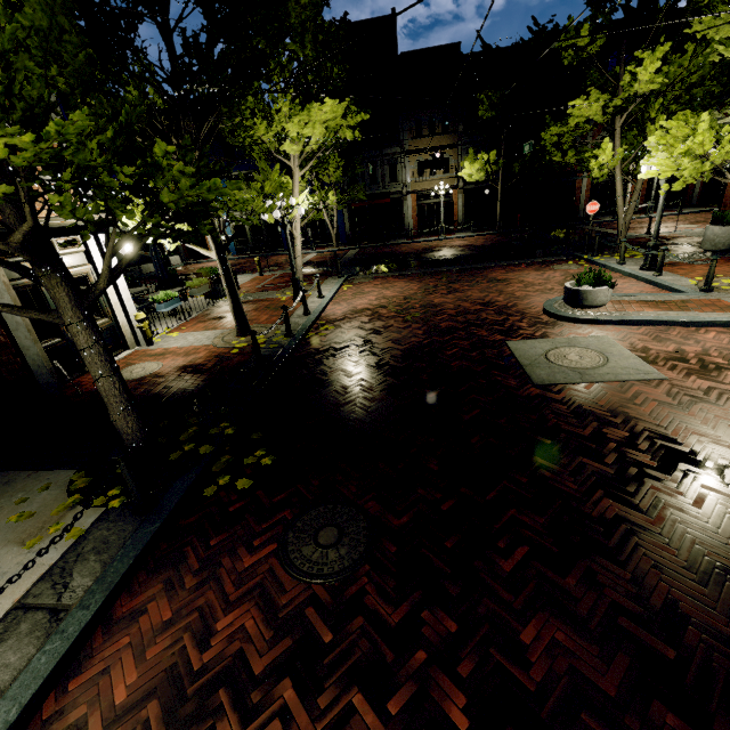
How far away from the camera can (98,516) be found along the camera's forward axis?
4324 mm

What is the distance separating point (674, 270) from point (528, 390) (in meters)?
9.31

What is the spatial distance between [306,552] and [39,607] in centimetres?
243

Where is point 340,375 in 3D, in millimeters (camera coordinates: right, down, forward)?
(-500, 221, 7438)

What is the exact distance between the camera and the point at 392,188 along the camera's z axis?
29.2 meters

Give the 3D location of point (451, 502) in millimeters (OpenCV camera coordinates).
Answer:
(964, 1539, 4086)

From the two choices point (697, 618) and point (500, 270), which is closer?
point (697, 618)

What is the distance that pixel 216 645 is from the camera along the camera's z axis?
118 inches

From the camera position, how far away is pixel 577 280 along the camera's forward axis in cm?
896

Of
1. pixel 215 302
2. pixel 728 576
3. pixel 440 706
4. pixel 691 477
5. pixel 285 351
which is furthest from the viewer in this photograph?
pixel 215 302

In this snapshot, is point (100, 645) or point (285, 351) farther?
point (285, 351)

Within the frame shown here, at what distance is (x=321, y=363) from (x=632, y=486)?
5.86 m

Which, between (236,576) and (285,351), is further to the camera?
(285,351)

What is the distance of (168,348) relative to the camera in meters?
10.0

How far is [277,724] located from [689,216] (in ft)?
104

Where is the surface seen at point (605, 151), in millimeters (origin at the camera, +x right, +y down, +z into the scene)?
(8361, -7448, 12711)

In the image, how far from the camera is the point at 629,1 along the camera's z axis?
11.5 meters

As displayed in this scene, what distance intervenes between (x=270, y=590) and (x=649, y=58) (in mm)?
15640

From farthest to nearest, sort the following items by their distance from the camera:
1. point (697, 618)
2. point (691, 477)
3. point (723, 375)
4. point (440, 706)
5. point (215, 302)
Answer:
point (215, 302), point (723, 375), point (691, 477), point (697, 618), point (440, 706)

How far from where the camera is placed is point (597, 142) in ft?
46.7

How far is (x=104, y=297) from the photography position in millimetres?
9539

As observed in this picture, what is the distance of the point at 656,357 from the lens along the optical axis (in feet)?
21.7

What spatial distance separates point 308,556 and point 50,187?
3957 mm
